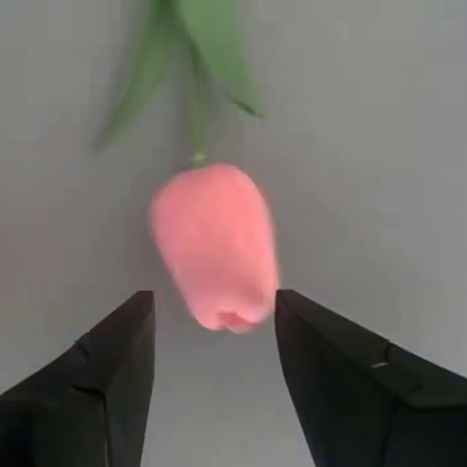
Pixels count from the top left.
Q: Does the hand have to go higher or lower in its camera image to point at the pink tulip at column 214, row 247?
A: up
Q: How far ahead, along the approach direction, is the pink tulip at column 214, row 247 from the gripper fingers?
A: 0.3 in
